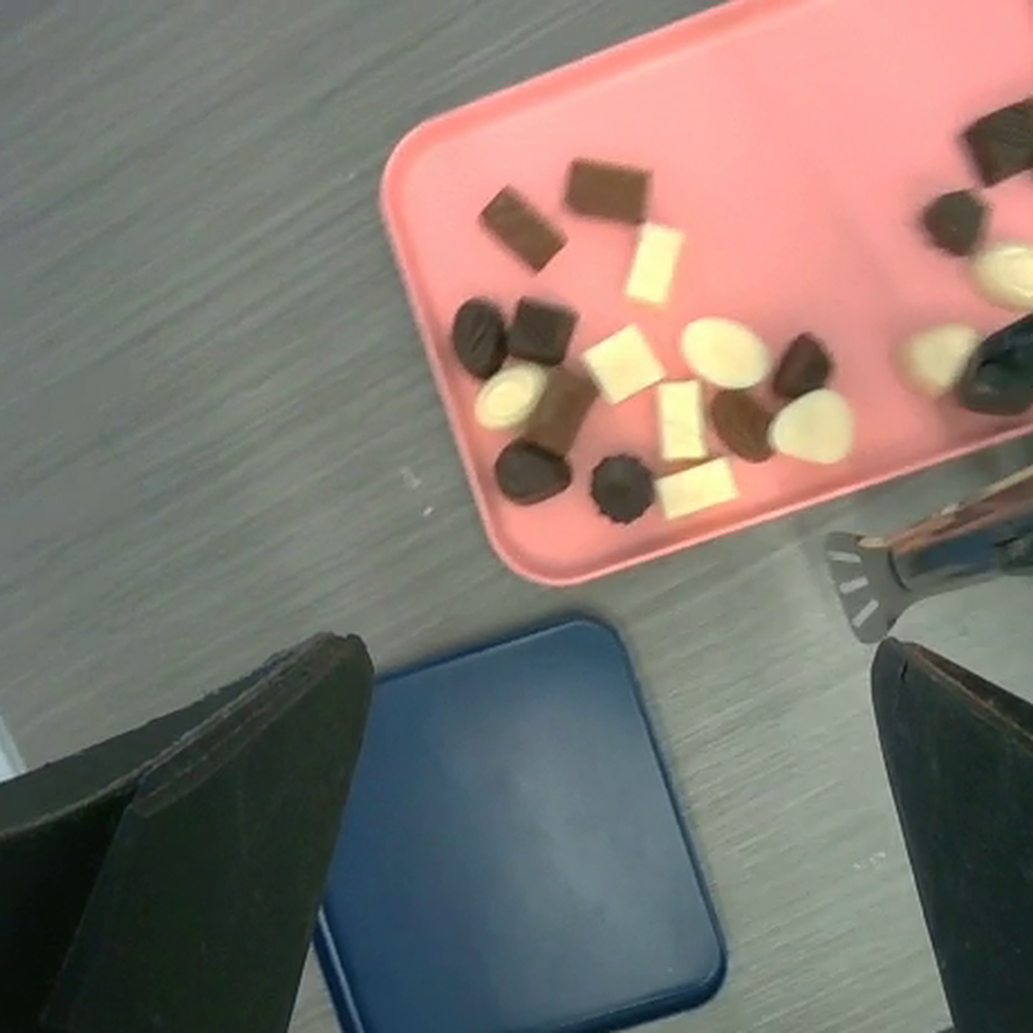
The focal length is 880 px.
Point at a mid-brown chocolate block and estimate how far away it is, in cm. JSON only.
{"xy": [514, 222], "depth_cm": 38.8}
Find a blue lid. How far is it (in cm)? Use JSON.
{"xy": [518, 906], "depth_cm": 40.8}
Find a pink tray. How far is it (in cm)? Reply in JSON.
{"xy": [794, 124], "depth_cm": 39.0}
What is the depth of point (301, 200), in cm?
41.5
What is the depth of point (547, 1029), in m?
0.407
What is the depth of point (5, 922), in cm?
6.2
